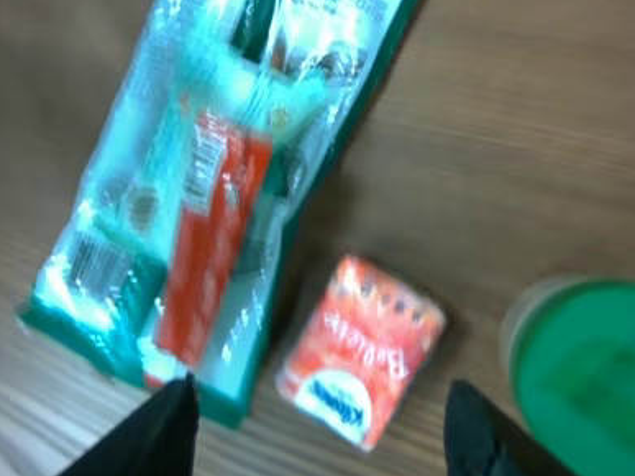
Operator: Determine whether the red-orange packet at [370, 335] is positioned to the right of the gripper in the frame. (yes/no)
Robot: yes
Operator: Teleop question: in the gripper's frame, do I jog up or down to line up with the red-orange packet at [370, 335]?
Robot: down
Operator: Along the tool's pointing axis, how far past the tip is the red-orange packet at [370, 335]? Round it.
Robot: ~12 cm
